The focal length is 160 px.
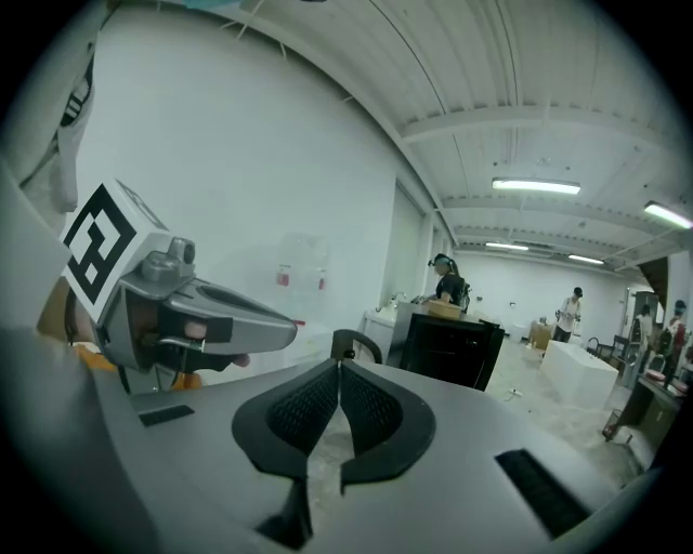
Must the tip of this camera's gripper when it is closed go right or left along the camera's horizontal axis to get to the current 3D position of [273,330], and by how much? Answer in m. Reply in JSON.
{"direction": "left", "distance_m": 0.056}

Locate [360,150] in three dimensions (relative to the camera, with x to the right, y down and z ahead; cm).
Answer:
(12.3, -109.3, 122.3)

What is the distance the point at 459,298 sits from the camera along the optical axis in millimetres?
1540

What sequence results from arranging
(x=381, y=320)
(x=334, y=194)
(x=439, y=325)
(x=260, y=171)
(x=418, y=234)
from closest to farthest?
(x=439, y=325)
(x=260, y=171)
(x=334, y=194)
(x=381, y=320)
(x=418, y=234)

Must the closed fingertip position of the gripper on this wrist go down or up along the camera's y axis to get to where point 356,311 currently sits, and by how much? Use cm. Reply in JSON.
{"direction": "down", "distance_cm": 27.4}

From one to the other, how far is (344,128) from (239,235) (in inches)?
46.40

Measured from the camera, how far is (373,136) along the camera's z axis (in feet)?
4.340

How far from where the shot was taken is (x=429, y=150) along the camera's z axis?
163.1 cm

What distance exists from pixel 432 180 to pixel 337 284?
237.5 cm

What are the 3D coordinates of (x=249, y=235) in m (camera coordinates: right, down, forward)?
(-0.485, -0.205, 0.743)

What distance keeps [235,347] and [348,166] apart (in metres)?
1.399

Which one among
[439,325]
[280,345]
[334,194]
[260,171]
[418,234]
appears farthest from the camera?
[418,234]

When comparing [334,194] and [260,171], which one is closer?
[260,171]

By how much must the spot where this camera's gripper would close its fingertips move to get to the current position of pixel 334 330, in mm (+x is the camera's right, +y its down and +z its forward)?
(-90, 396, 1192)

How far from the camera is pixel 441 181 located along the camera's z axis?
7.200 feet

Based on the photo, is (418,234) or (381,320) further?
(418,234)

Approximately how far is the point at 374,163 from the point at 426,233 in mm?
1972

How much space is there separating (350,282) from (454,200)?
8.989 ft

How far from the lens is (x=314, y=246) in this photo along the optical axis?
81.3cm

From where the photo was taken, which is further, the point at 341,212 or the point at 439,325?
the point at 341,212

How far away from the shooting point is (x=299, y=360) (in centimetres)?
71.5

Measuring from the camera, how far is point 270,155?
0.728 metres

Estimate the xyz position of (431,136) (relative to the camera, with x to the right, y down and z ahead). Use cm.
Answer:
(85.2, -138.7, 122.5)

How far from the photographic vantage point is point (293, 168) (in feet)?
2.772

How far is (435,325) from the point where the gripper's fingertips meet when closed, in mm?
614

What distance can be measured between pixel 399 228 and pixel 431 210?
1223 millimetres

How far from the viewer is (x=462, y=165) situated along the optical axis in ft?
5.471
